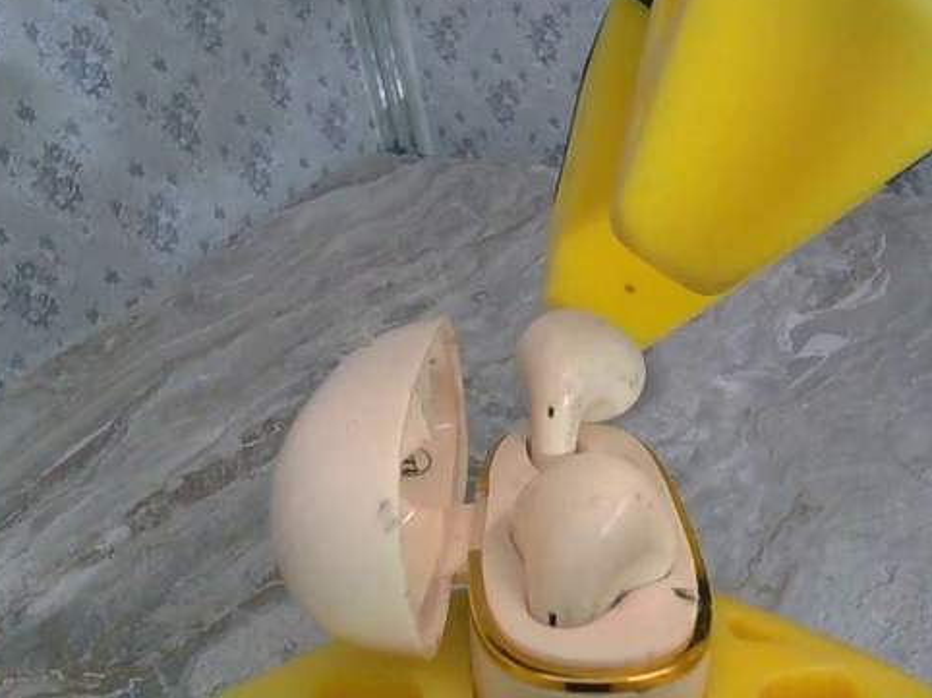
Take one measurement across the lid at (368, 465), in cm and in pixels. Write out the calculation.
Physical size ≈ 2.9 cm
Edges: (366, 346), (373, 648)
Size in pixels = √((373 - 366)² + (648 - 346)²) = 302 px
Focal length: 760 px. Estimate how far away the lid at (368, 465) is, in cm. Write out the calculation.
Depth = focal length · physical size / size in pixels = 760 · 2.9 / 302 = 7.3 cm
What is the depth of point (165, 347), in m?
0.52
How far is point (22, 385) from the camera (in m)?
0.50
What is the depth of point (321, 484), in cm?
6.7
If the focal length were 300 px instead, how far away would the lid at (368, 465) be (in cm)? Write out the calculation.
Depth = focal length · physical size / size in pixels = 300 · 2.9 / 302 = 2.9 cm
